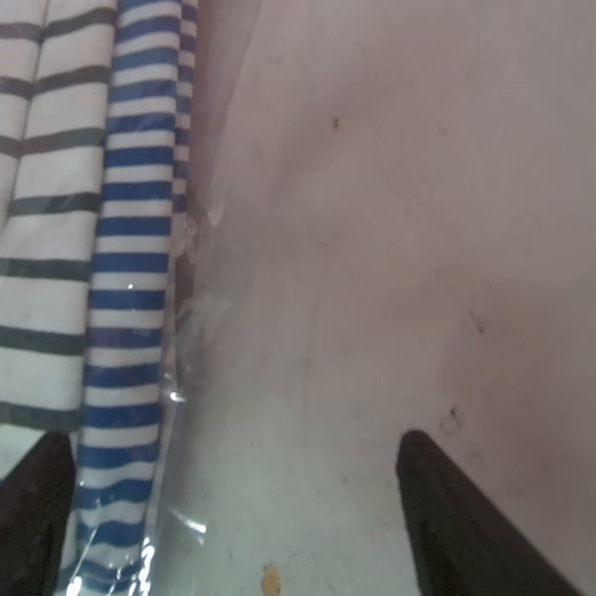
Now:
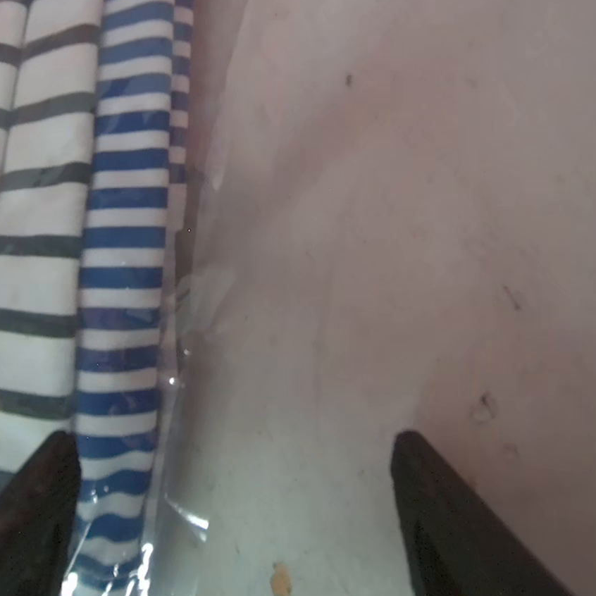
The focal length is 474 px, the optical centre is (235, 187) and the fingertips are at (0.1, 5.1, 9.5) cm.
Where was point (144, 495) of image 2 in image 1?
[145, 503]
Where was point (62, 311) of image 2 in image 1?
[71, 331]
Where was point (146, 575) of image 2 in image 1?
[147, 578]
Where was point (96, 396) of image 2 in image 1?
[103, 410]
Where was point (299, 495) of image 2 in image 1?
[287, 502]
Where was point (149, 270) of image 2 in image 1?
[153, 293]
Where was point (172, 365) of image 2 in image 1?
[172, 380]
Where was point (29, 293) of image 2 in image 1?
[40, 313]
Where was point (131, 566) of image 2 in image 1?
[133, 569]
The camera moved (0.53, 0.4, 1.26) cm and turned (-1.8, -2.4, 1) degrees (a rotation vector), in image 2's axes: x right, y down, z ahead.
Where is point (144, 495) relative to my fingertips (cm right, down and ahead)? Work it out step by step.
In image 1: (145, 503)
Lens distortion: small
With the camera's turn undone = (145, 503) rotated by (1.8, 2.4, -1) degrees = (172, 481)
Disparity in x = 172 − 144 = 28 px
Pixels from centre = 172 − 235 = -63 px
Depth = (focal length × move right − pixels from centre × move ahead) / disparity = (474 × 0.53 − (-63) × 1.26) / 28 = (251.22 − (-79.38)) / 28 = 330.6 / 28 = 11.8 cm
Right of the camera ≈ -2.3 cm
Down from the camera ≈ 7.2 cm
Offset = (right, down, depth) − fingertips = (-2.3, 7.2, 11.8) − (0.1, 5.1, 9.5) = (-2.4, 2.1, 2.3) cm
Between the fingers? no
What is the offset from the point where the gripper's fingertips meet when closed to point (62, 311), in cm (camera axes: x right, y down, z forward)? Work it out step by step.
In image 1: (71, 331)
Lens distortion: small
With the camera's turn undone = (71, 331) rotated by (1.8, 2.4, -1) degrees = (97, 316)
Disparity in x = 97 − 62 = 35 px
Pixels from centre = 97 − 235 = -138 px
Depth = (focal length × move right − pixels from centre × move ahead) / disparity = (474 × 0.53 − (-138) × 1.26) / 35 = (251.22 − (-173.88)) / 35 = 425.1 / 35 = 12.1 cm
Right of the camera ≈ -4.4 cm
Down from the camera ≈ 3.0 cm
Offset = (right, down, depth) − fingertips = (-4.4, 3.0, 12.1) − (0.1, 5.1, 9.5) = (-4.5, -2.1, 2.6) cm
Between the fingers? no
